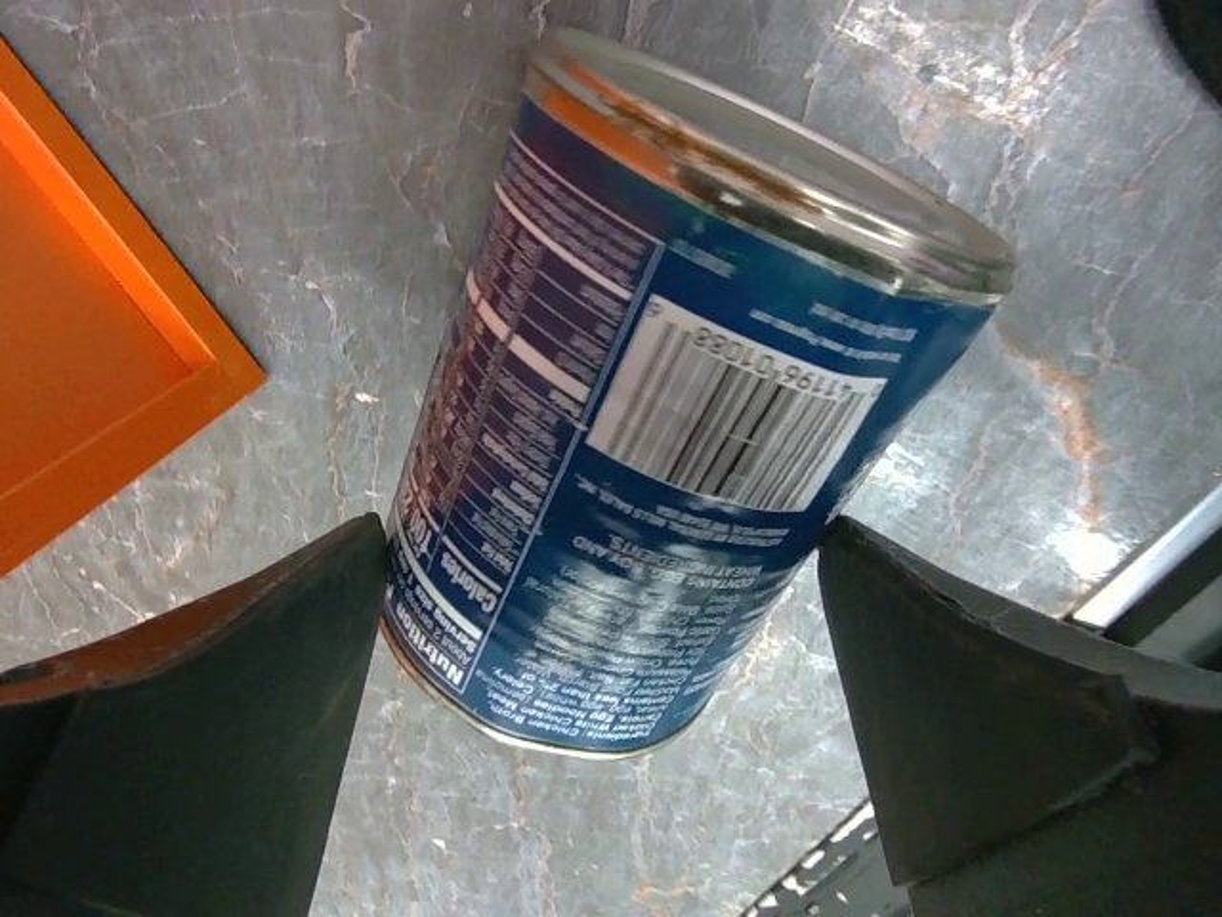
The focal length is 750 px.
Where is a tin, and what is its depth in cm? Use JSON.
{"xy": [711, 314], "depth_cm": 9.5}
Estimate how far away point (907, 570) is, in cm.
11.5
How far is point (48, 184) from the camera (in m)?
0.177
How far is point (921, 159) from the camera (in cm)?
15.7
